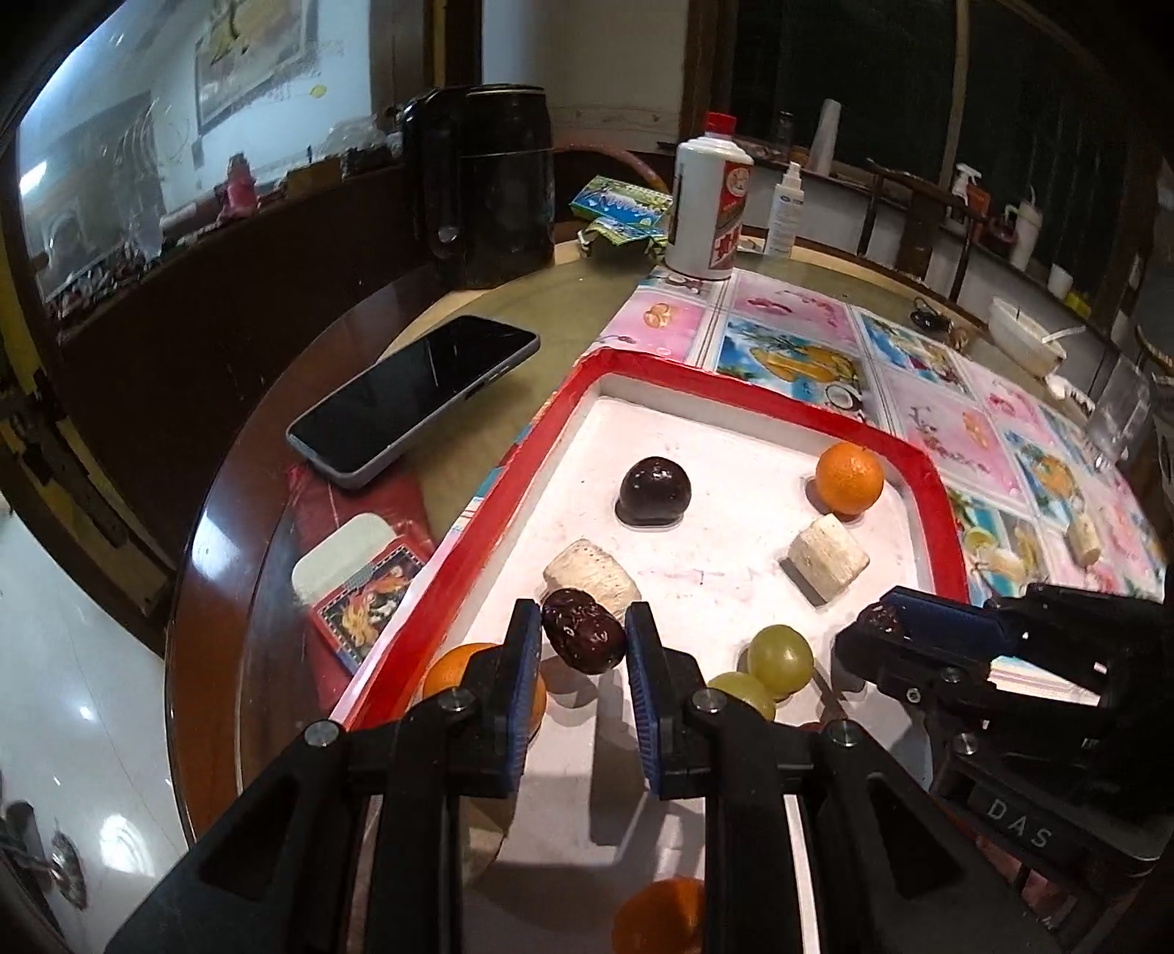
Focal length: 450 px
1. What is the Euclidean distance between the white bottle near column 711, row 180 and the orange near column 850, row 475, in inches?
13.0 in or so.
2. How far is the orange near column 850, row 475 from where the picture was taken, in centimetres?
Looks like 18.3 cm.
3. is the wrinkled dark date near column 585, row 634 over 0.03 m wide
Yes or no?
no
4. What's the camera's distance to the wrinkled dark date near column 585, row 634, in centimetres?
Close to 10.9 cm.
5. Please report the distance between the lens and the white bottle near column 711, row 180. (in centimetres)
About 34.2 cm.
